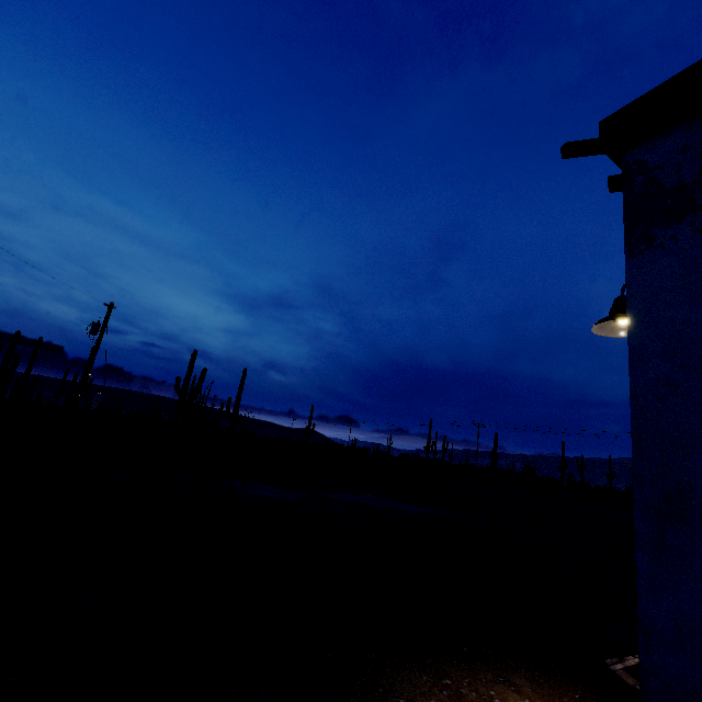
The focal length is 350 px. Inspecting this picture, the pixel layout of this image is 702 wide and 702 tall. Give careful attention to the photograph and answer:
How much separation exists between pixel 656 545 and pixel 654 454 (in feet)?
1.32

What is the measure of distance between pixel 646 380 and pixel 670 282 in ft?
1.70

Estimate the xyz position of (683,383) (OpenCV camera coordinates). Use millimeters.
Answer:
(1571, 153, 1656)

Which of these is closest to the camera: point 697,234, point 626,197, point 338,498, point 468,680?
point 697,234

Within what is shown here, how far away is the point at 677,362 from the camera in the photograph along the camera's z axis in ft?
5.57

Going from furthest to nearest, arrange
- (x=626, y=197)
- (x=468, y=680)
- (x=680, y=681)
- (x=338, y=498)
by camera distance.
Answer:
(x=338, y=498) → (x=468, y=680) → (x=626, y=197) → (x=680, y=681)

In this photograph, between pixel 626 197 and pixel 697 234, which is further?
pixel 626 197

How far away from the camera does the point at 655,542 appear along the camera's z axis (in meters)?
1.60

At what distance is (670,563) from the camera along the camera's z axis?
5.04ft

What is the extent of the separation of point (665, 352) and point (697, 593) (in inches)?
41.2

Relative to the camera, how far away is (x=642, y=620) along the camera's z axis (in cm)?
157

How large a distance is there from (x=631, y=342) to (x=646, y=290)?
0.30 m

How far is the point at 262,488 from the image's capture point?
52.5 ft

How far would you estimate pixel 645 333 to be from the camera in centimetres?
184

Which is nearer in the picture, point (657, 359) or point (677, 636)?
point (677, 636)

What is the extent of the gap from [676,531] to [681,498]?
15 centimetres

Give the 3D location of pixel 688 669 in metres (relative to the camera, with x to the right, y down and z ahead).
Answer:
(1.36, 1.29, 1.42)

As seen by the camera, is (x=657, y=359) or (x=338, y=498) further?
(x=338, y=498)

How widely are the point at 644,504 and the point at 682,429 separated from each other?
1.29 ft

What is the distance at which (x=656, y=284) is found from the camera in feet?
6.08

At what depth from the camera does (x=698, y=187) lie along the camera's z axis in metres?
1.81

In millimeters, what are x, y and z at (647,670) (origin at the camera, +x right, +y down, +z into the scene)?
(1279, 1378, 1513)

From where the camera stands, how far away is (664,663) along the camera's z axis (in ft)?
4.84
